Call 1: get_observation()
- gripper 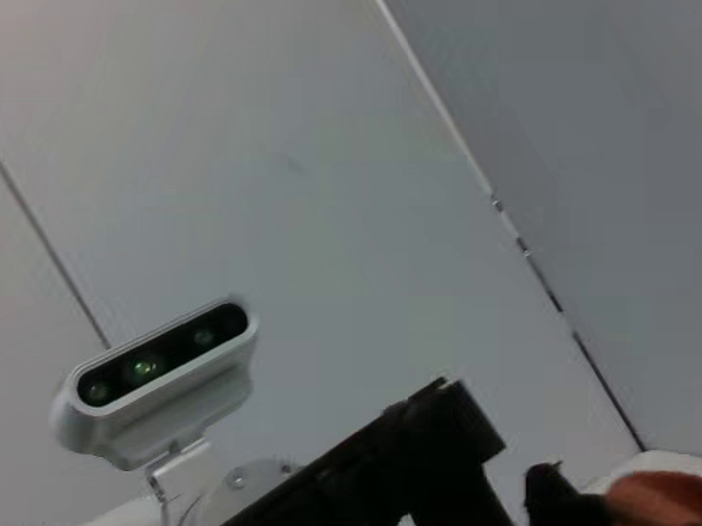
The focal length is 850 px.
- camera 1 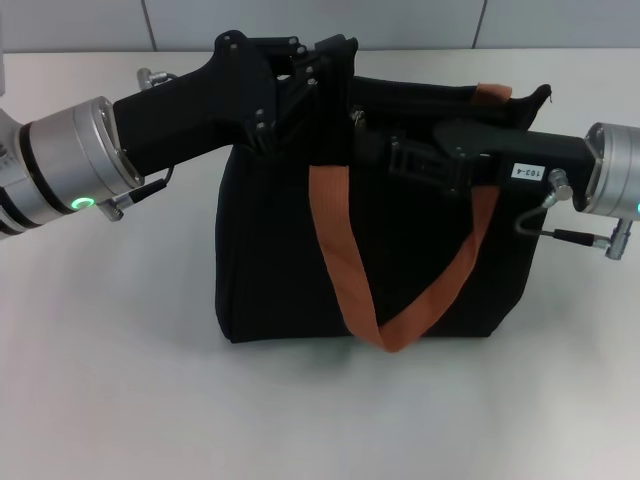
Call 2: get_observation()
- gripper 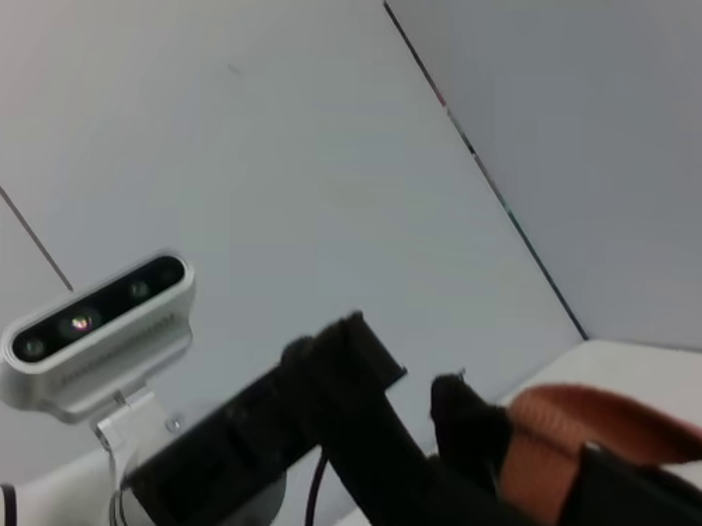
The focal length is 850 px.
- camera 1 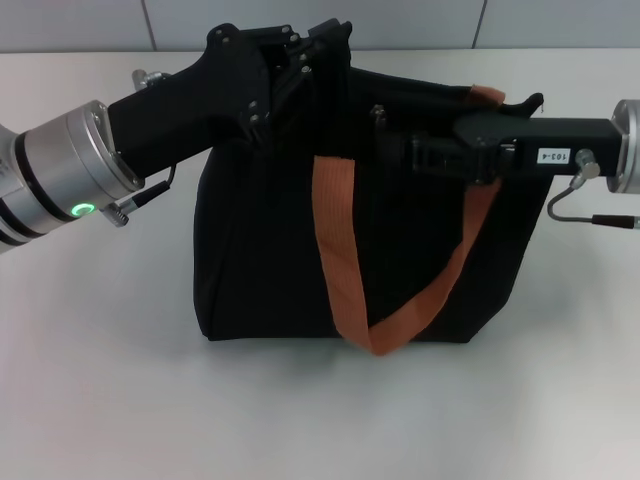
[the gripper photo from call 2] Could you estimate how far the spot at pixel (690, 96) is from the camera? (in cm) ~65.7 cm
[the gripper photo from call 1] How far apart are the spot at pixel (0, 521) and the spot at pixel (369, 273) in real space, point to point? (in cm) ~43.2 cm
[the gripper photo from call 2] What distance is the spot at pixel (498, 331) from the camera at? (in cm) ~96.4 cm
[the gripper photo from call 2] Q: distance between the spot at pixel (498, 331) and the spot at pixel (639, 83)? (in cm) ~35.5 cm
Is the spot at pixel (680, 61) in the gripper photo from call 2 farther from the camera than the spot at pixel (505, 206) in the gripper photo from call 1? no
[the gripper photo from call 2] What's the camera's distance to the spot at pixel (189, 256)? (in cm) ~85.9 cm
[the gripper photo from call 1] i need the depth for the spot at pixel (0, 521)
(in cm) ~79.6 cm
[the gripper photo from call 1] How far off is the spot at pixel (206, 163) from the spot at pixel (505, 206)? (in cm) ~33.1 cm
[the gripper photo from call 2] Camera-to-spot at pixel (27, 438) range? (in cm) ~81.8 cm
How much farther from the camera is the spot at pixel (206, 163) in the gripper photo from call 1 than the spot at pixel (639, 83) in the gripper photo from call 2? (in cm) 17.9 cm
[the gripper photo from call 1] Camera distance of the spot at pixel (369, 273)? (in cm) ~90.2 cm
